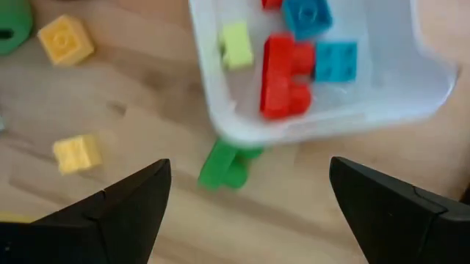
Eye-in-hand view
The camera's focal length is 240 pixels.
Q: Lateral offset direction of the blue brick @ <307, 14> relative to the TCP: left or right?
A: My answer: right.
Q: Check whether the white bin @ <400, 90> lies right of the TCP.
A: Yes
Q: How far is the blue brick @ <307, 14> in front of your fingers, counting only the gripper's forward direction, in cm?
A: Approximately 11.0 centimeters.
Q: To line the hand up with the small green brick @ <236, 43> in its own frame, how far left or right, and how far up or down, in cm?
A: Move 0.9 centimeters left and 5.4 centimeters up.
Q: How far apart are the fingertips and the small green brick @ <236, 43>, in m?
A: That's about 0.116 meters.
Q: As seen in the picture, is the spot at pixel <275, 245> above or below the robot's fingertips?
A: In the picture, the spot at pixel <275, 245> is below the robot's fingertips.
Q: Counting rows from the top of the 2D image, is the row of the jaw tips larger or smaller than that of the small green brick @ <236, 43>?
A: The row number is larger for the jaw tips.
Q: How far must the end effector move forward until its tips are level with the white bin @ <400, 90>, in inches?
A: About 4.0 inches, forward only.
